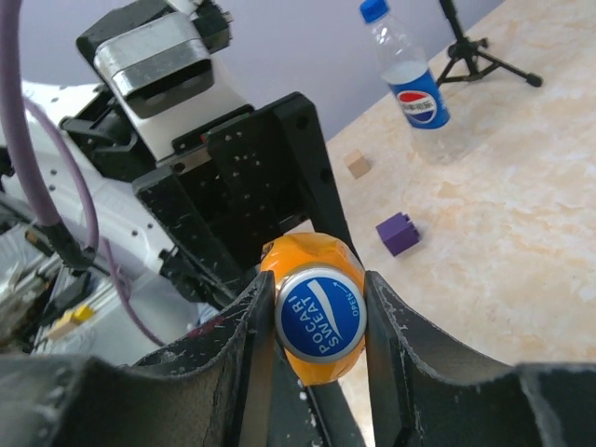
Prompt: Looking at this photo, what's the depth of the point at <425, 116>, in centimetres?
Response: 49.5

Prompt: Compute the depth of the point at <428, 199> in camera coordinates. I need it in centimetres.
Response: 52.5

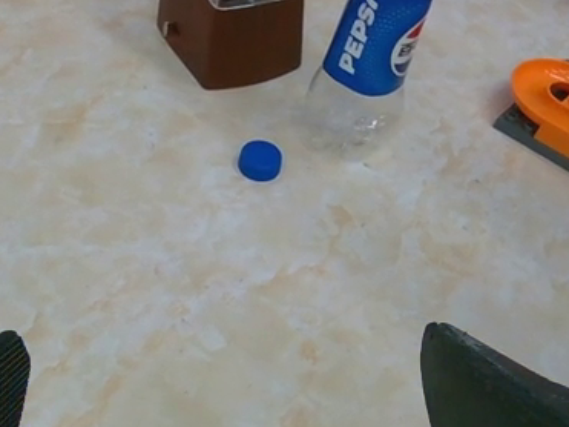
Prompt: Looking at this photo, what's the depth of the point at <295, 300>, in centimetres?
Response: 40.3

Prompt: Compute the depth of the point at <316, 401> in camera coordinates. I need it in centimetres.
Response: 35.9

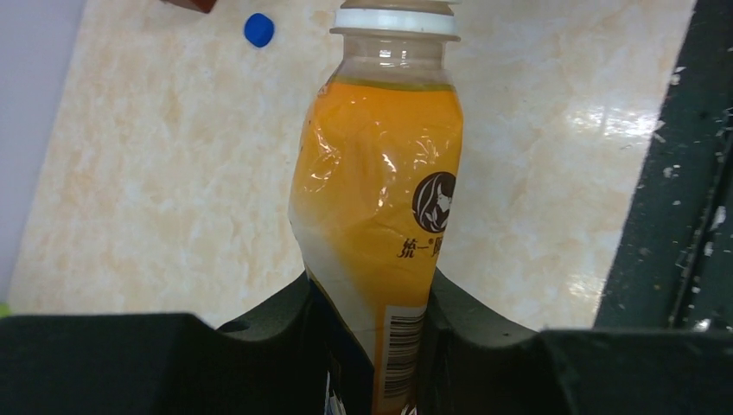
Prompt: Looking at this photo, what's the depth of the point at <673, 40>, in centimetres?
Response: 22.6

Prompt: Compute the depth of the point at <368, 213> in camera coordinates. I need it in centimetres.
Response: 7.8

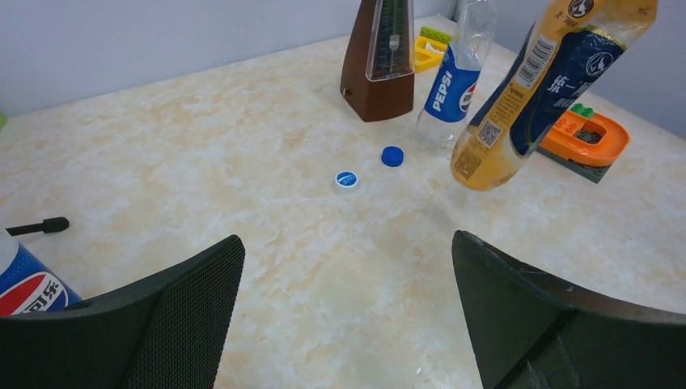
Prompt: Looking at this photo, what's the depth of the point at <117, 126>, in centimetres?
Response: 50.4

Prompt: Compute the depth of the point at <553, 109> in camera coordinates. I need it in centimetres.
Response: 26.9

